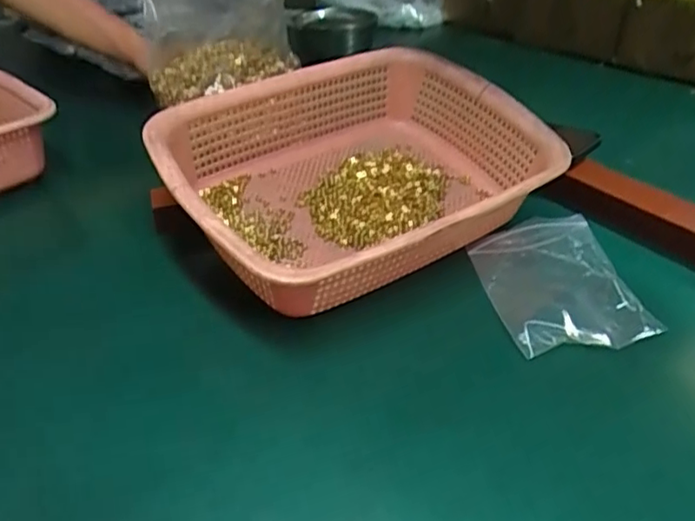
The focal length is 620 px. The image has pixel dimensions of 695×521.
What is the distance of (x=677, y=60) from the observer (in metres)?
0.802

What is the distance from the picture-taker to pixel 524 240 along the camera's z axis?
50.7 cm

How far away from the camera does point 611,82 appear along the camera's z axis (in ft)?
2.907

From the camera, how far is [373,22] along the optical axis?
87.8 cm

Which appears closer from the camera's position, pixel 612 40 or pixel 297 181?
pixel 297 181

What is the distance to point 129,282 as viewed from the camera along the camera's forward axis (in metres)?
0.664

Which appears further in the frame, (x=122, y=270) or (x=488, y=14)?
(x=488, y=14)

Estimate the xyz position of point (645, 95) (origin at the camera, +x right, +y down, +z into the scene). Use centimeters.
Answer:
(40.9, -22.6, 84.9)

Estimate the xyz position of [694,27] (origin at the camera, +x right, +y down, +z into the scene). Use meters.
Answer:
(0.430, -0.289, 0.767)

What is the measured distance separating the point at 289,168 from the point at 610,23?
552mm

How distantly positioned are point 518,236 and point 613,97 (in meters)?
0.491

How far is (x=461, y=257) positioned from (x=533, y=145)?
0.383 feet

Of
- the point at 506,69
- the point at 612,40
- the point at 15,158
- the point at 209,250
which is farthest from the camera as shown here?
the point at 506,69

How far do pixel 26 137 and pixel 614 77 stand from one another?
2.495ft

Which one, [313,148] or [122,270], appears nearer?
[313,148]

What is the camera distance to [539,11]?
930 mm

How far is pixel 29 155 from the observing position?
62.1 centimetres

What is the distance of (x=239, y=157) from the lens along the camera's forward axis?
54.9cm

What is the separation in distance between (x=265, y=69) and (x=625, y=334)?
417 millimetres

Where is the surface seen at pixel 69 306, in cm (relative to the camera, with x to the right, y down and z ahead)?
(-30.5, 5.1, 67.9)

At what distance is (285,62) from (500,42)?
541 millimetres

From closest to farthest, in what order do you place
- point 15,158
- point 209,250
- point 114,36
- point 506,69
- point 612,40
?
point 209,250 < point 15,158 < point 114,36 < point 612,40 < point 506,69

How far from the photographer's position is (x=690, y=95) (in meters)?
0.798
